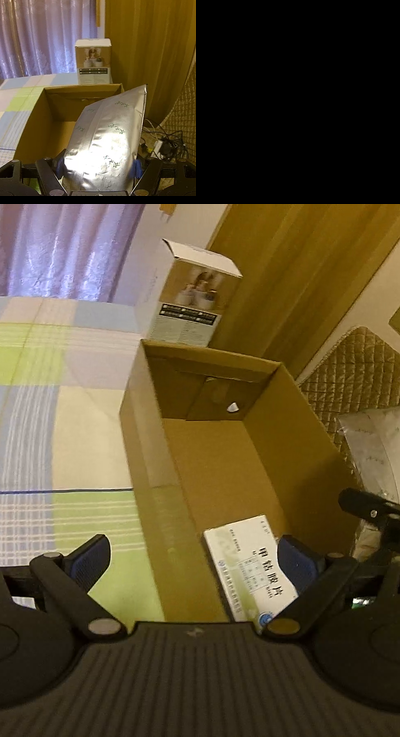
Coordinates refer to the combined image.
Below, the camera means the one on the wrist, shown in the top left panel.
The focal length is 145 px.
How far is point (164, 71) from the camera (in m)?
0.705
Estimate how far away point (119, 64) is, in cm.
67.7
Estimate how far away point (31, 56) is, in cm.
138.9
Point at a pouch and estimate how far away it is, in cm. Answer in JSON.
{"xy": [108, 143], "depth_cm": 11.3}
